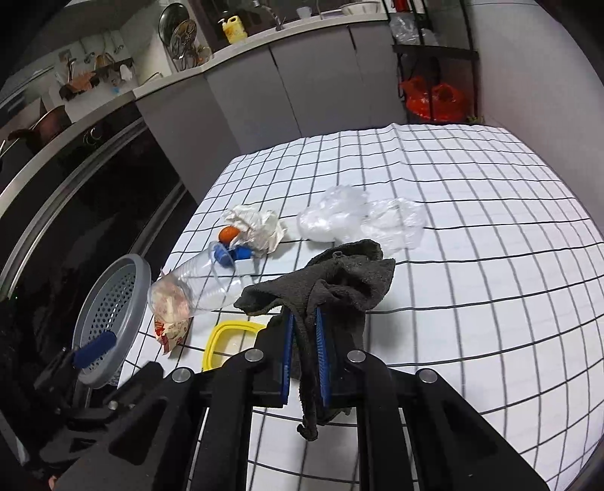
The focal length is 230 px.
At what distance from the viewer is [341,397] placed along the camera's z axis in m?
0.062

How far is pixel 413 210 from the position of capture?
243mm

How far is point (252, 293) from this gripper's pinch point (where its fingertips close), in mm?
34

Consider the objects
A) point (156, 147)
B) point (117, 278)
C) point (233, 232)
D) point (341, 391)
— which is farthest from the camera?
point (156, 147)

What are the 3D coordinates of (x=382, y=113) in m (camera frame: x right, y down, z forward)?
(0.368, -0.670, 0.887)

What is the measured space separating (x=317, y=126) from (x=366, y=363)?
1.150m

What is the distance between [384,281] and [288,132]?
3.701 ft

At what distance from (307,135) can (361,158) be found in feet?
2.715

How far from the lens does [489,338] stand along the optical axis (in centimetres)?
13.6

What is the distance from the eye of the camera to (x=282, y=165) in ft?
1.354

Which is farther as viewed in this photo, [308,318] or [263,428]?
[263,428]

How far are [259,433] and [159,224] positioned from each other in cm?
70.7

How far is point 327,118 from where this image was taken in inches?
37.83

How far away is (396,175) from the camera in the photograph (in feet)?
0.974

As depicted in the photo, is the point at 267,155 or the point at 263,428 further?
the point at 267,155

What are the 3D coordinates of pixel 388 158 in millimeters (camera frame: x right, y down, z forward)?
(135, -159, 332)

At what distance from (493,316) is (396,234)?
0.425 ft

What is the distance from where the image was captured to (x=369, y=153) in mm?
360

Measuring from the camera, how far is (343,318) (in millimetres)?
120

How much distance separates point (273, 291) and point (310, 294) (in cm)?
2.0

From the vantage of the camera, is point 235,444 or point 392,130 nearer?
point 235,444

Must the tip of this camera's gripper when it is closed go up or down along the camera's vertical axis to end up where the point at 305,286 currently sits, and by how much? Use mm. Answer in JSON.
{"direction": "up", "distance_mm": 21}

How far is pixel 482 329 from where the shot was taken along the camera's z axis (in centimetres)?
14.3

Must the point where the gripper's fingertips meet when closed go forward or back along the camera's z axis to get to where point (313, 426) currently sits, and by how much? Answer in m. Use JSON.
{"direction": "back", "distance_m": 0.036}

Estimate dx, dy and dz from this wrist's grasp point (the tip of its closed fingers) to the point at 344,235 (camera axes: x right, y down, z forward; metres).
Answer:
(0.040, -0.059, 0.101)

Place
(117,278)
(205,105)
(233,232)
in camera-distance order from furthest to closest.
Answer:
(205,105), (117,278), (233,232)

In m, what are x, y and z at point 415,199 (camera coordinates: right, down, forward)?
(0.139, -0.073, 0.259)
